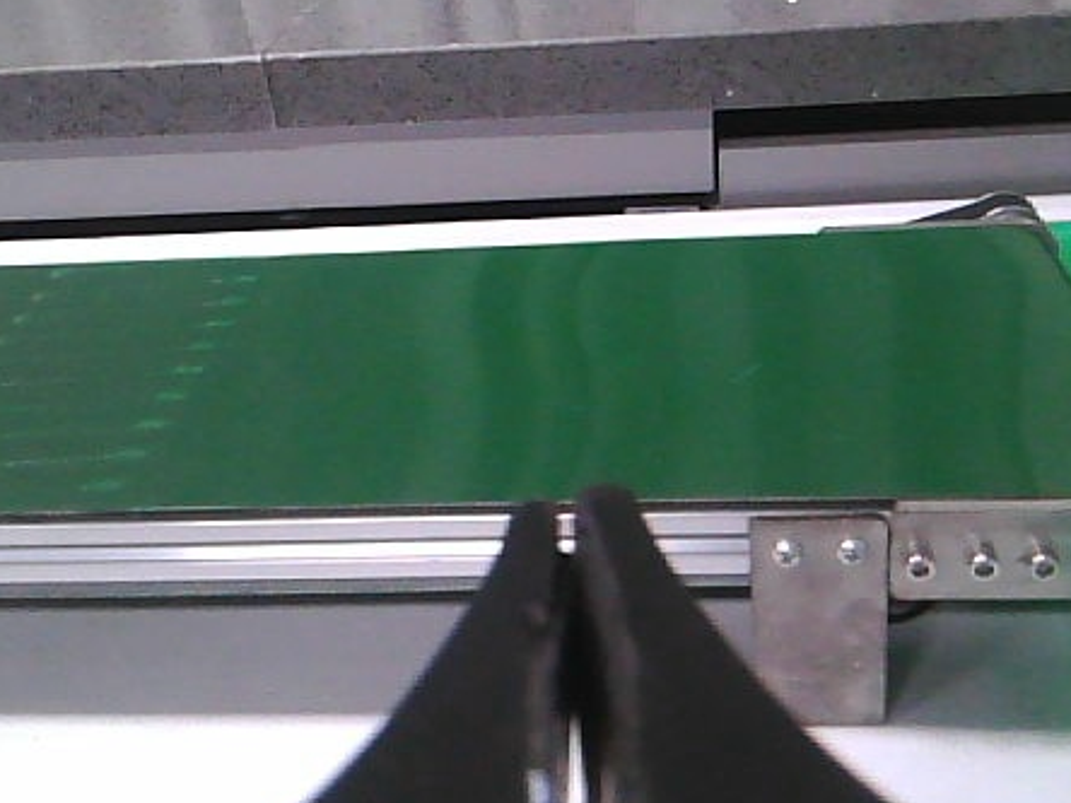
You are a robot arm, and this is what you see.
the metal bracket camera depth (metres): 0.297
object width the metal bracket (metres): 0.033
